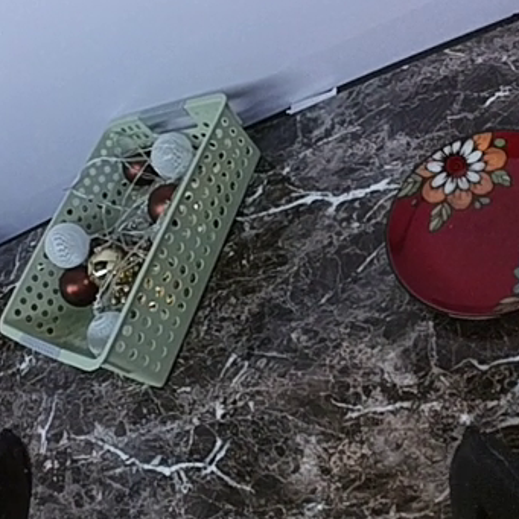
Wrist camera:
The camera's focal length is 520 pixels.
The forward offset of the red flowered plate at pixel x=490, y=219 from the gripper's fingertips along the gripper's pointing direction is 25.1 centimeters.
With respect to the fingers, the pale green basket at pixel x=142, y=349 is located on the left.
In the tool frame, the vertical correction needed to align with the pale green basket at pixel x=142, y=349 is 20.5 centimeters down.
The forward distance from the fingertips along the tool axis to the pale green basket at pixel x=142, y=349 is 27.0 centimeters.
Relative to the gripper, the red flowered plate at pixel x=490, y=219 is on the right.
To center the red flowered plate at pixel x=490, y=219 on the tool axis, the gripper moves 18.3 centimeters right and 7.3 centimeters down.
